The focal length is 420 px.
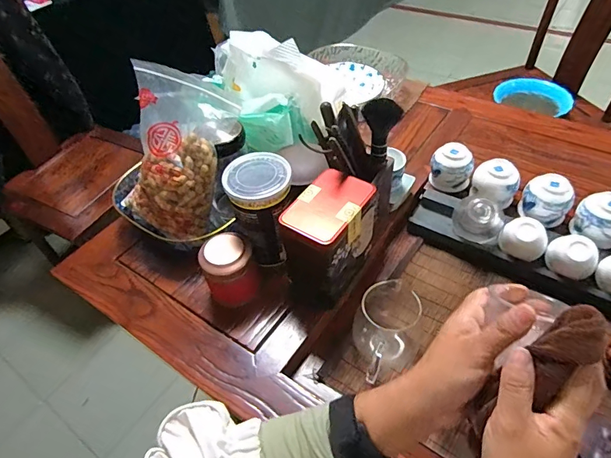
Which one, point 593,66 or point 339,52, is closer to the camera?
point 339,52

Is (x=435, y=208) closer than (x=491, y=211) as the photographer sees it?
No

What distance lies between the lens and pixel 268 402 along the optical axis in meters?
0.496

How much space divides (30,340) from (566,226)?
1698mm

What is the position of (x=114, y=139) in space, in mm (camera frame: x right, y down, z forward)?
(-666, -312, 1460)

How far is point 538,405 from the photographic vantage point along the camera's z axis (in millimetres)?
304

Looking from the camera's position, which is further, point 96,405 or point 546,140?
point 96,405

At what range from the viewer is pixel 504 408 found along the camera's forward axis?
304 mm

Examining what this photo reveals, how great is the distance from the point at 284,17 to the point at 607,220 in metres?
2.180

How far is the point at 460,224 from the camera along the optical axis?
645mm

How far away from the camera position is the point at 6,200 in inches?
53.79

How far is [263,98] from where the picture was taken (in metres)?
0.667

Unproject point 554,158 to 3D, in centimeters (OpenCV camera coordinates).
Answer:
(44.1, -12.5, 75.1)

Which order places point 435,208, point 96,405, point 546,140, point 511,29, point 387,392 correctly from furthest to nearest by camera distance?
point 511,29
point 96,405
point 546,140
point 435,208
point 387,392

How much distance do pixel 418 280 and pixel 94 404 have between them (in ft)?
3.851

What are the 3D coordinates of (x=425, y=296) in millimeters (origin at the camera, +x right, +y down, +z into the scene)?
(174, 98, 611)

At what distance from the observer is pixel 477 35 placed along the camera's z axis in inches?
95.27

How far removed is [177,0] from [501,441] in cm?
222.8

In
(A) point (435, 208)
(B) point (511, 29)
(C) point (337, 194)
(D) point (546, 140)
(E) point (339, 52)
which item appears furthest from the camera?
(B) point (511, 29)

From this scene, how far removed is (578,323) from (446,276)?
0.329 m

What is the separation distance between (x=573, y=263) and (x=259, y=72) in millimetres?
531

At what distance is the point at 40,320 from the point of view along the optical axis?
157.5 cm

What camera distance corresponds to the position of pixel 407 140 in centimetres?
81.5
